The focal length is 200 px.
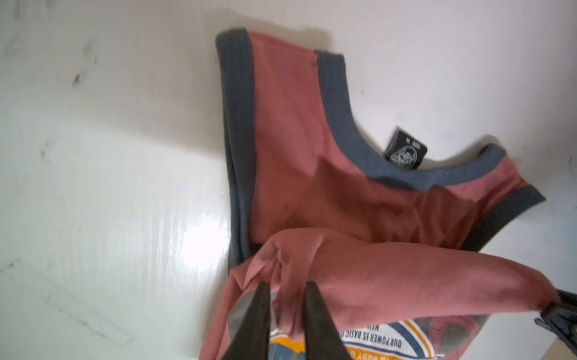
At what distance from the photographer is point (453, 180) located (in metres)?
0.18

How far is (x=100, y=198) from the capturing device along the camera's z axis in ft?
0.39

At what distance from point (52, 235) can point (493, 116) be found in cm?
34.5

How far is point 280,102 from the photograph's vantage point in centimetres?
12.0

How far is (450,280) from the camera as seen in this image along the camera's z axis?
0.381ft

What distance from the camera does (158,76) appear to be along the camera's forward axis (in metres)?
0.11

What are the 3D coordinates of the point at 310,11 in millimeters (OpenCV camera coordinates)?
(14, -93, 120)

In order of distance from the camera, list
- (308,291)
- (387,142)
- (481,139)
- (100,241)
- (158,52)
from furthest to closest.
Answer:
(481,139) → (387,142) → (100,241) → (158,52) → (308,291)

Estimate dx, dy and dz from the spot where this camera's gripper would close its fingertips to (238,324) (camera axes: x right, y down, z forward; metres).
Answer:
(-0.026, 0.023, 0.015)

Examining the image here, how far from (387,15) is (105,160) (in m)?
0.19

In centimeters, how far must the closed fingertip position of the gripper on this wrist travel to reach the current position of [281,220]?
5.4

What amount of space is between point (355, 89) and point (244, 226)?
118 millimetres

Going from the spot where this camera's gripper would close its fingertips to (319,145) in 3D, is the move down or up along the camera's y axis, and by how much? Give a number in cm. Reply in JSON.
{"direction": "up", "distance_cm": 7.2}

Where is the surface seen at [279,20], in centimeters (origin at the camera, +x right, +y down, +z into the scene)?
(-0.5, -8.6, 11.7)

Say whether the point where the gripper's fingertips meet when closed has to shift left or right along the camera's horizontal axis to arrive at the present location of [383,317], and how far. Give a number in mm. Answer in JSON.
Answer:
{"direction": "right", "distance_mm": 53}

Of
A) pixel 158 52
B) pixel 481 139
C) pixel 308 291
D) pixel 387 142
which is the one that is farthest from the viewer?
pixel 481 139

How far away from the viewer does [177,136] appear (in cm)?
12.1

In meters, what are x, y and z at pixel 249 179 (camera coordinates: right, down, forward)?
(-0.024, 0.000, 0.131)

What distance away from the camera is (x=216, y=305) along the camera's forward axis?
166 mm

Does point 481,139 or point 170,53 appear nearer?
point 170,53

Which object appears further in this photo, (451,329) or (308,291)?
(451,329)

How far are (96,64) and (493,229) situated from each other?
0.33 meters

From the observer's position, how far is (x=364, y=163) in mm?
150

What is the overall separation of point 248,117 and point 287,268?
0.08 meters

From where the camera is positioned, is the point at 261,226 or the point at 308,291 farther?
the point at 261,226

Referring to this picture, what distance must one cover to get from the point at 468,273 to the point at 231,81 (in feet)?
0.57

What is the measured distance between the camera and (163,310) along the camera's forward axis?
0.504 ft
